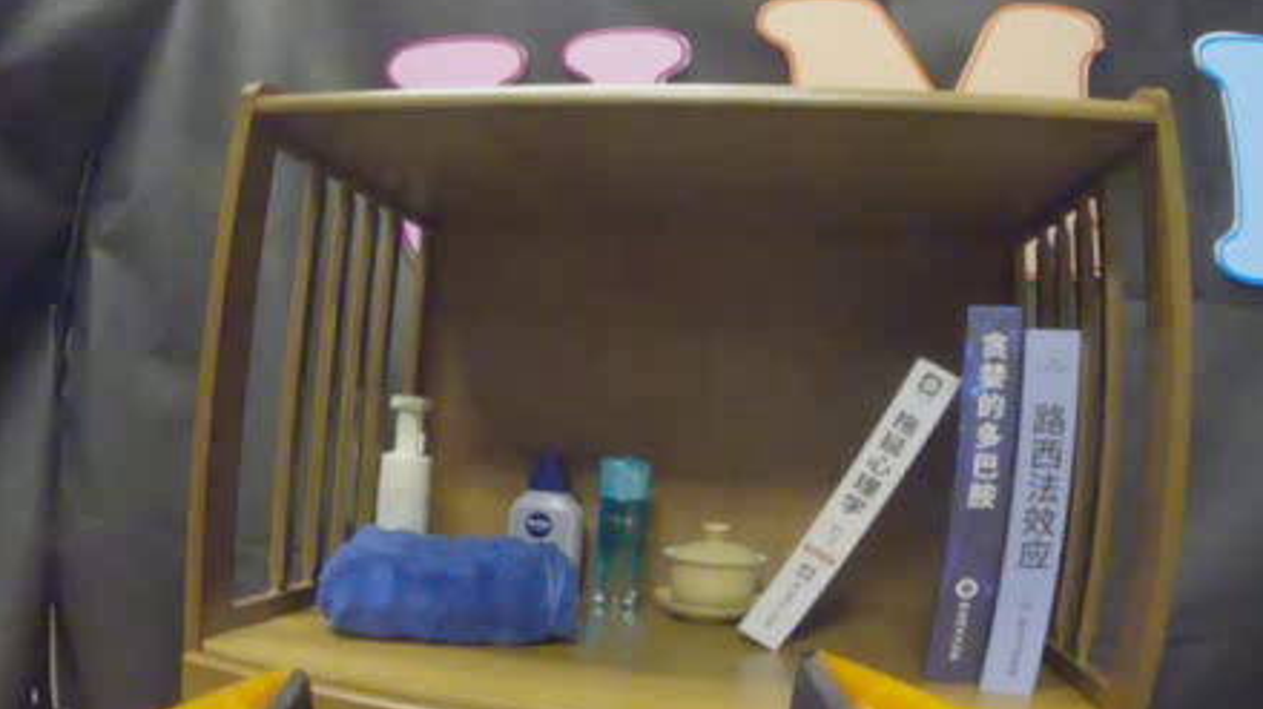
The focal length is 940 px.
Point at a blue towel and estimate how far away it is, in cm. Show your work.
Pixel: (483, 592)
Edge pixels: (320, 580), (575, 597)
Apparent size = sqrt((575 - 320)^2 + (597 - 580)^2) = 256 px
True size ≈ 16.7 cm
Depth = focal length * true size / apparent size = 940 * 16.7 / 256 = 61.3 cm
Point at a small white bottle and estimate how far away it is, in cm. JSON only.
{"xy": [406, 477], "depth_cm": 74.5}
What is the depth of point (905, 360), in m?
0.763
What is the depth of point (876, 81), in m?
0.855
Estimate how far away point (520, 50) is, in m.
0.934
